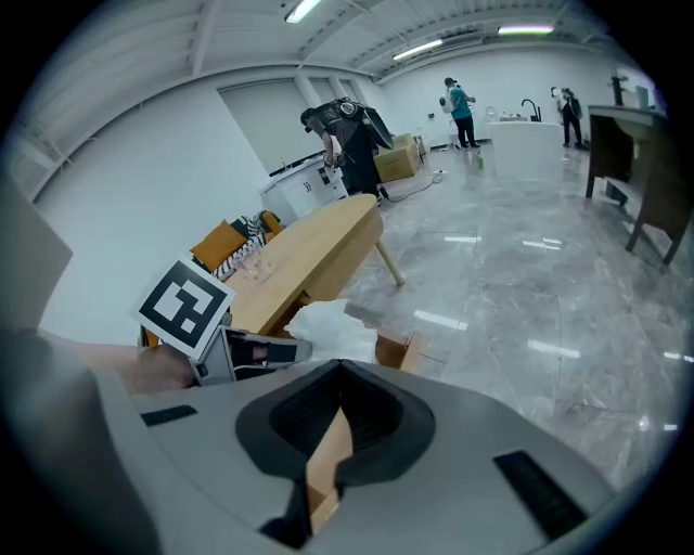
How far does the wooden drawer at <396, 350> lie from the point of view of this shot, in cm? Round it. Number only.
26

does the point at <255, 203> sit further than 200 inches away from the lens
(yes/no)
no

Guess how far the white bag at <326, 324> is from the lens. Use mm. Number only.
214

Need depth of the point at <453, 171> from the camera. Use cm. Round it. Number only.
170

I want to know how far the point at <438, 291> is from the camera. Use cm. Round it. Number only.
66

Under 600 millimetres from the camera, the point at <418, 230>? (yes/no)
no

